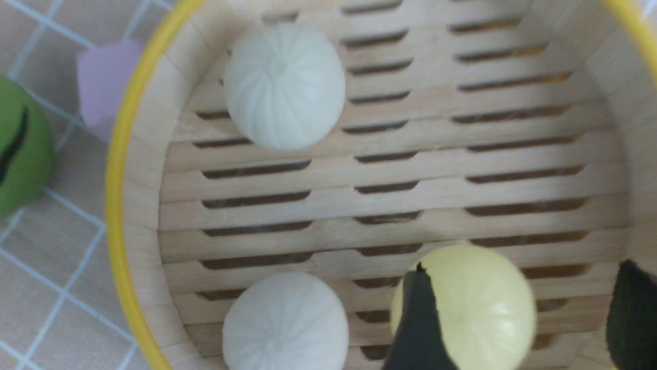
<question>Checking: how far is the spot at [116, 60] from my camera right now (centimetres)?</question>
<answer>22.7 cm.</answer>
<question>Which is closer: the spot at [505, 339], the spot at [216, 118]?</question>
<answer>The spot at [505, 339].</answer>
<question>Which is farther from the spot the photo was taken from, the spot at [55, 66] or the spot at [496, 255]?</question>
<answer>The spot at [55, 66].</answer>
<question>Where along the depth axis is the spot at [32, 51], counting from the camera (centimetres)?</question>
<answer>29.2 cm.</answer>
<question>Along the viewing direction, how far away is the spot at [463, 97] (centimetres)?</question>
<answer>21.0 cm.</answer>
